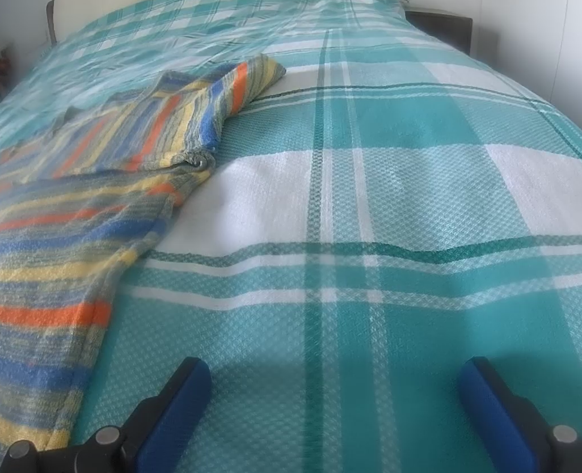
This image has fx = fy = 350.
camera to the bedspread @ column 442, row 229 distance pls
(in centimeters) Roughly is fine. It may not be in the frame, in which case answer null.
From where the picture was taken, the bedspread @ column 442, row 229 is about 14 cm away.
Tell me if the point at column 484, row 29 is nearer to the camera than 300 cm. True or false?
true
